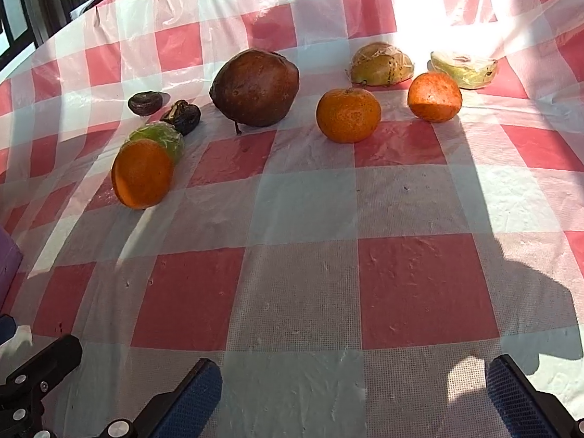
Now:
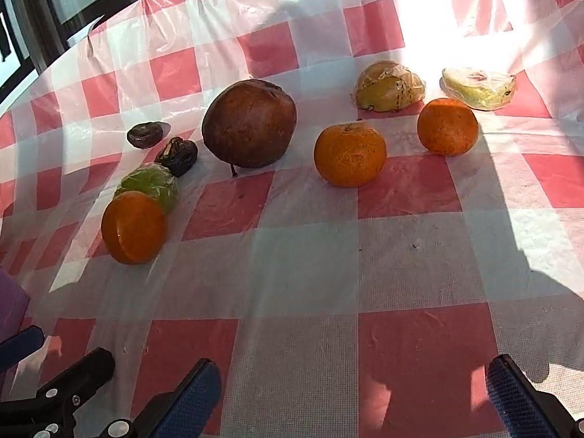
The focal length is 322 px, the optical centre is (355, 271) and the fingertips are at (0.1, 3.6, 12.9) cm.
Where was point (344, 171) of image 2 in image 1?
[343, 126]
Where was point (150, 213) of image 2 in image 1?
[160, 159]
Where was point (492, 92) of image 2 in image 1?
[475, 72]
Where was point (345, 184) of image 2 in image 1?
[343, 139]
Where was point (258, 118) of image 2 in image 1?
[267, 80]
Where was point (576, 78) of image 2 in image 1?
[552, 64]
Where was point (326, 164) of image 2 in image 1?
[327, 120]
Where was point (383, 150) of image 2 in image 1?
[378, 113]
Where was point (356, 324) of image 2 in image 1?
[356, 247]
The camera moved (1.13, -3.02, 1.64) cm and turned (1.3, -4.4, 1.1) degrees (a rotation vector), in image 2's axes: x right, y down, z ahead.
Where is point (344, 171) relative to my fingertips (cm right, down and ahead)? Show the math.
Match in image 1: (343, 126)
Lens distortion: too large to triangulate
Depth ≈ 17.0 cm
Right of the camera ≈ -0.6 cm
Down from the camera ≈ -5.5 cm
Offset = (right, down, depth) − fingertips = (-0.6, -5.5, 17.0) − (0.1, 3.6, 12.9) = (-0.7, -9.1, 4.1) cm
Would the fingertips close on that exact spot? no
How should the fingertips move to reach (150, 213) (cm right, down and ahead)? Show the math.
Match in image 1: (160, 159)
Lens distortion: too large to triangulate
Depth ≈ 16.2 cm
Right of the camera ≈ -12.3 cm
Down from the camera ≈ -3.5 cm
Offset = (right, down, depth) − fingertips = (-12.3, -3.5, 16.2) − (0.1, 3.6, 12.9) = (-12.4, -7.1, 3.3) cm
Would the fingertips close on that exact spot? no
